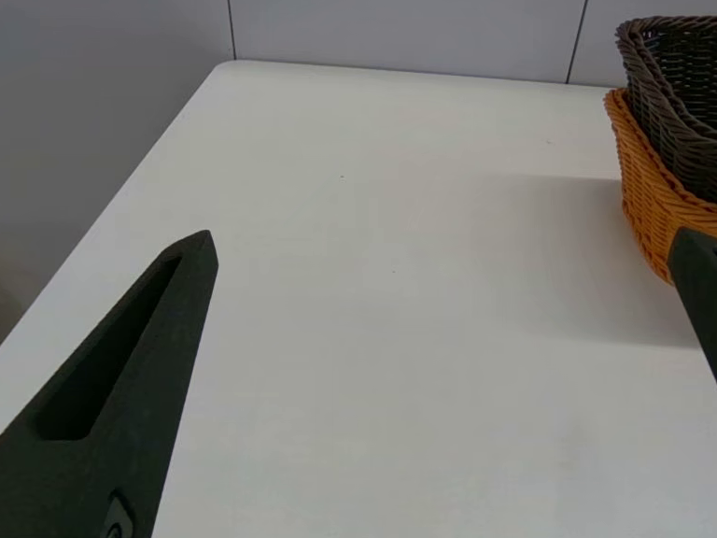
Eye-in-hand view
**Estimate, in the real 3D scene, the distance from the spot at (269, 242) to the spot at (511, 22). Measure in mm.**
416

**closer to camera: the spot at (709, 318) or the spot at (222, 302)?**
spot at (709, 318)

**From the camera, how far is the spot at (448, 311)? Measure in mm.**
402

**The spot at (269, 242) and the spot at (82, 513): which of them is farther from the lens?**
spot at (269, 242)

